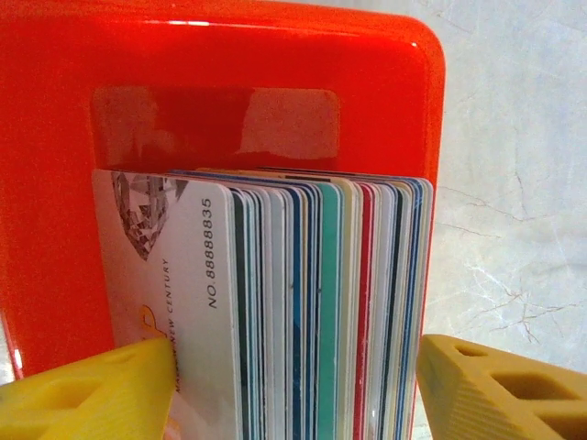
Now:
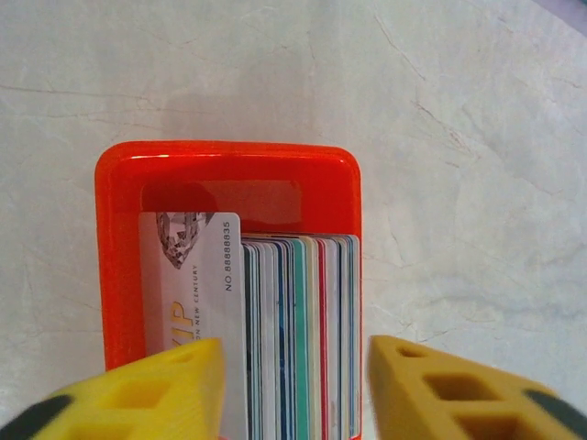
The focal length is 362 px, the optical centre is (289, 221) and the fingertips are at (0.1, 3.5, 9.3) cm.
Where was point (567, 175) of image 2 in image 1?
out of view
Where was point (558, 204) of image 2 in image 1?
out of view
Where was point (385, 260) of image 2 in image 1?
[501, 210]
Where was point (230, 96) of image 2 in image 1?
out of view
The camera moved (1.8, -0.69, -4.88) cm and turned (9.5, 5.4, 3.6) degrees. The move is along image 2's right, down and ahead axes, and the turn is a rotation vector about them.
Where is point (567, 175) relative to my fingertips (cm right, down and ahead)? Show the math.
Same point in image 1: out of view, so can't triangulate
Depth ≈ 23.8 cm
Right of the camera ≈ 18.5 cm
Down from the camera ≈ -3.1 cm
Offset = (right, down, depth) - fingertips = (18.5, -3.1, 23.8) - (0.1, 3.5, 9.3) = (18.4, -6.6, 14.5) cm
Would closing now pinch that exact spot? no
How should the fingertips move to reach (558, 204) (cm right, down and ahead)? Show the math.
Same point in image 1: out of view, so can't triangulate
Depth ≈ 23.7 cm
Right of the camera ≈ 17.9 cm
Down from the camera ≈ -1.1 cm
Offset = (right, down, depth) - fingertips = (17.9, -1.1, 23.7) - (0.1, 3.5, 9.3) = (17.8, -4.6, 14.4) cm
Would closing now pinch that exact spot? no
